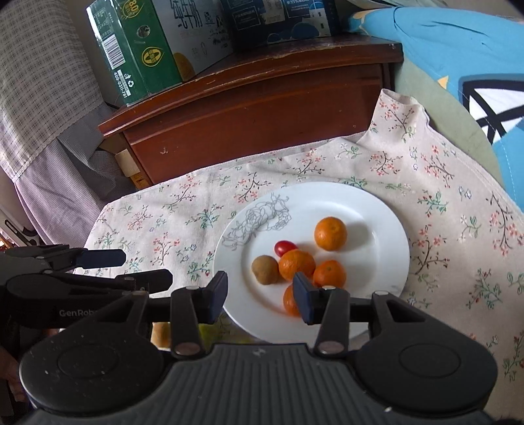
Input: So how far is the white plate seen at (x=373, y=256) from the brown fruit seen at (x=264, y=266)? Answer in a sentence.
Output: The distance is about 11.0 cm.
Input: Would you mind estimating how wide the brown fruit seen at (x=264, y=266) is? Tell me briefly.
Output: Close to 2.5 cm.
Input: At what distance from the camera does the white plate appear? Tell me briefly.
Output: Depth: 22.3 cm.
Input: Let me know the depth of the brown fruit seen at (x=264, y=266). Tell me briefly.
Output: Close to 22.6 cm.
